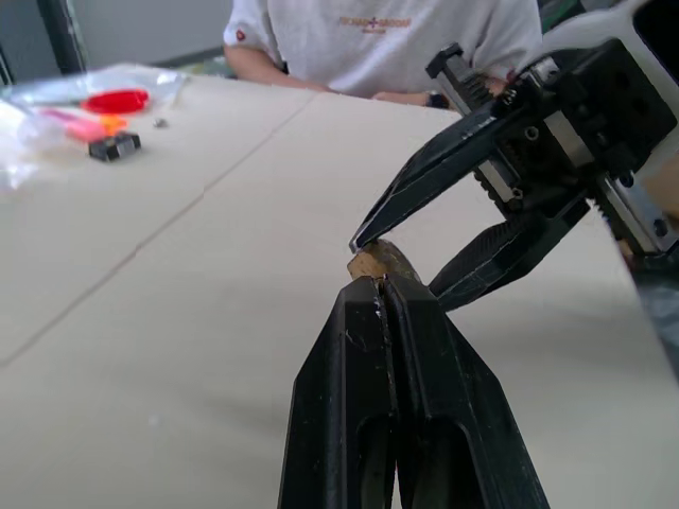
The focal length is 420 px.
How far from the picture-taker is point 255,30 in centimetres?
76.2

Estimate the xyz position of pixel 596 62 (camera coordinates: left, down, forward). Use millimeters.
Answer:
(-76, -59, 121)

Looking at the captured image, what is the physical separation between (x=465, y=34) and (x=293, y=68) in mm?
311

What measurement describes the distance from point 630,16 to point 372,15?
68.8 cm

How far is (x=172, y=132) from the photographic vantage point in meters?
0.459

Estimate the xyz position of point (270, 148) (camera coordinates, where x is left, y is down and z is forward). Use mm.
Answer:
(74, -116, 439)

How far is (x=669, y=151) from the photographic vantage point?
0.125 meters

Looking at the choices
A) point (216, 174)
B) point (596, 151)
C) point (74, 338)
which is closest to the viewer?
point (596, 151)

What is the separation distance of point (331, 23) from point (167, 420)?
72.2 centimetres

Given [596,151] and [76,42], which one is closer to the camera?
[596,151]

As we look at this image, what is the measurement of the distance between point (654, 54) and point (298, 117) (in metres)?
0.455

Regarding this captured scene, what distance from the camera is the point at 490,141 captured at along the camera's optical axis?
5.28 inches

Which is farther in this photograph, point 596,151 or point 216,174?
point 216,174

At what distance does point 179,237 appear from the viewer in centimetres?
30.3

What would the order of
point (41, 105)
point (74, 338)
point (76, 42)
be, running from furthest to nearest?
point (76, 42) > point (41, 105) > point (74, 338)

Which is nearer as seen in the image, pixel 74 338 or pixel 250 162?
pixel 74 338

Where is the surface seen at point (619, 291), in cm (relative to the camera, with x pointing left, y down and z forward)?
(-19.9, 2.3, 29.3)

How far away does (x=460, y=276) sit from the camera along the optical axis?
0.446 feet

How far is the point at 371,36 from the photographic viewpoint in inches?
28.47

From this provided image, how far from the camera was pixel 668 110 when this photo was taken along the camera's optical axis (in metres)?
0.121

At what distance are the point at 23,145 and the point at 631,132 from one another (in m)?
0.460

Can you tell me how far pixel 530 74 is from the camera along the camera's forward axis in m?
0.131

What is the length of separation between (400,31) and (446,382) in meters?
0.778
